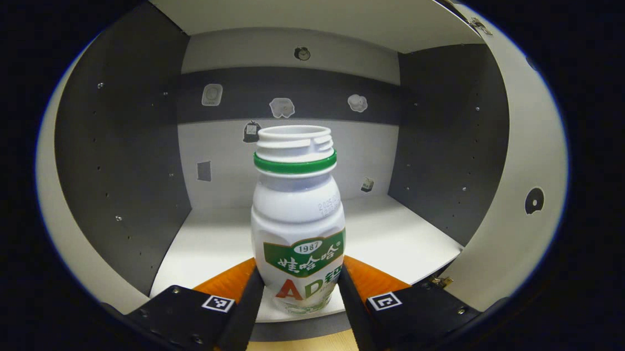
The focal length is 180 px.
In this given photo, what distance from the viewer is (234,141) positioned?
0.983 feet

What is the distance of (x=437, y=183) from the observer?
28.8 cm

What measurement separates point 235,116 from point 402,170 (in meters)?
0.391

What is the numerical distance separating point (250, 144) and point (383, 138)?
0.293m

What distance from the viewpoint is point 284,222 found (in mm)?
68

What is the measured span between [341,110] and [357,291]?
0.340 meters

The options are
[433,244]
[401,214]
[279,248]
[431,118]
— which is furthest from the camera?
[401,214]

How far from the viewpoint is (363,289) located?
0.081 metres

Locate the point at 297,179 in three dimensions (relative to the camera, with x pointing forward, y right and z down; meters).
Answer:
(0.066, -0.006, 0.002)

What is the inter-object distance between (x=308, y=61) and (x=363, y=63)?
0.125 meters

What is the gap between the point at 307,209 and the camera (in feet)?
0.224

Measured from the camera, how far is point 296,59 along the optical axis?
273 millimetres

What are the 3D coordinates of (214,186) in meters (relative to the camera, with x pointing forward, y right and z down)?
(0.321, -0.197, 0.028)

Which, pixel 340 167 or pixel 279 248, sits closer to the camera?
pixel 279 248

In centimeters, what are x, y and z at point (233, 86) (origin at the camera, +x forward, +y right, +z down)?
(26.2, -14.1, -18.4)

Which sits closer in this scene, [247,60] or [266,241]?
[266,241]

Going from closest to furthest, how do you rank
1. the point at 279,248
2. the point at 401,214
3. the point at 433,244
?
the point at 279,248, the point at 433,244, the point at 401,214

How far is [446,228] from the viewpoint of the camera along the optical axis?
25.5cm

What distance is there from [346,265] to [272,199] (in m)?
0.088

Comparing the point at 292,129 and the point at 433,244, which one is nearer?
the point at 292,129

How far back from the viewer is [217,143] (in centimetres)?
29.2

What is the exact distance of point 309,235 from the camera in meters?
0.069

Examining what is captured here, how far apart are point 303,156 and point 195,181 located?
336mm
